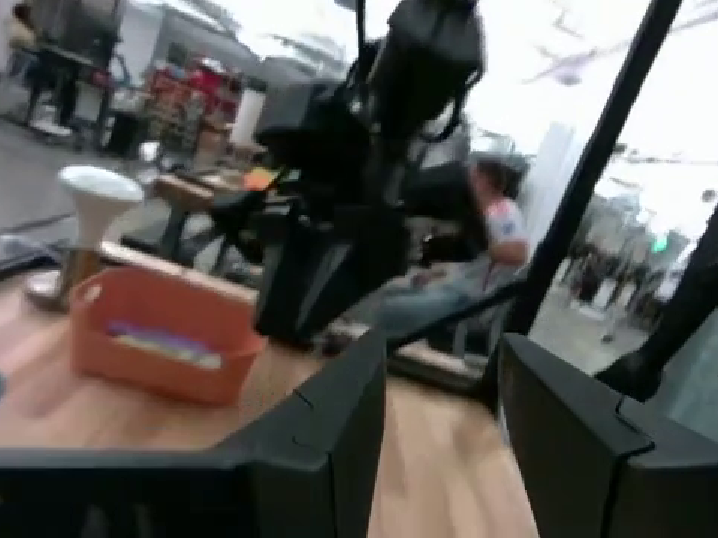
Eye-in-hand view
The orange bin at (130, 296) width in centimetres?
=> 19 cm
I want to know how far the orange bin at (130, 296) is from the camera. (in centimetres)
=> 61 cm
